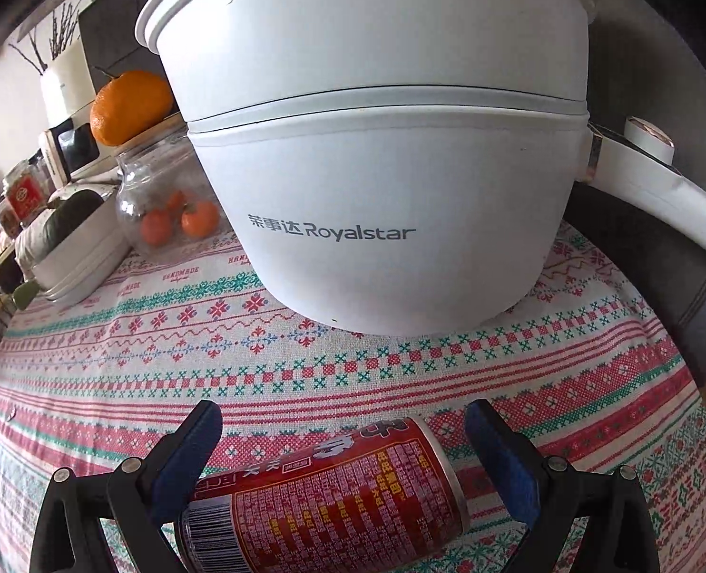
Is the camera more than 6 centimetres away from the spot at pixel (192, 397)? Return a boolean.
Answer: True
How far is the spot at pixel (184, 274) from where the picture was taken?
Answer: 21.3 centimetres
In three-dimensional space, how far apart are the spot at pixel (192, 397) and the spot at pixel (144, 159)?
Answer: 20.4 centimetres
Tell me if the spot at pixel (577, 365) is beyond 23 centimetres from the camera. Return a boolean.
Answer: False
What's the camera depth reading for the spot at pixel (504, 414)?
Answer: 10.8 centimetres
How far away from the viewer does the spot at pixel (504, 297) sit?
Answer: 12.3 centimetres
